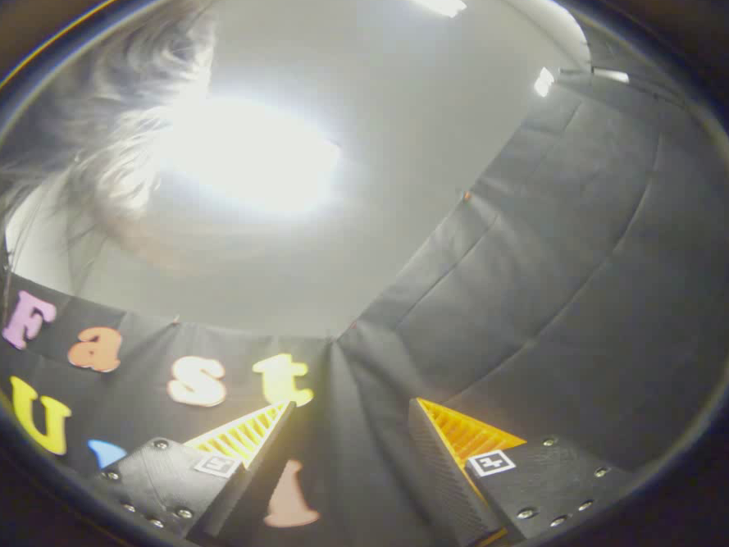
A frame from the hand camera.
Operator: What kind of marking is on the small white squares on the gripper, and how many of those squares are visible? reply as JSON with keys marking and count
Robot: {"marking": "black and white fiducial-style tag", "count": 2}
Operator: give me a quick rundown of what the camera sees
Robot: A fisheye view looks past two open gripper fingers toward black fabric hung like a curtain, with colored cutout letters on the left side. Above it is a pale ceiling with bright lights, and some blurry hair shows at the upper left.
Operator: What's the range from the camera to the spot at pixel column 415, row 229 (mm)?
Robot: 773
Operator: Let me know the depth of the spot at pixel column 300, row 296. (Unit: mm)
Robot: 927
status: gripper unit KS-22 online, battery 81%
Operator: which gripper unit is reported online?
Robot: The gripper unit reported online is KS-22.
Operator: Depth of the bright ceiling light at pixel column 250, row 155 from the viewer (mm)?
Robot: 520
Operator: How far off is the spot at pixel column 215, row 214 from whoever took this picture (mm)?
Robot: 639
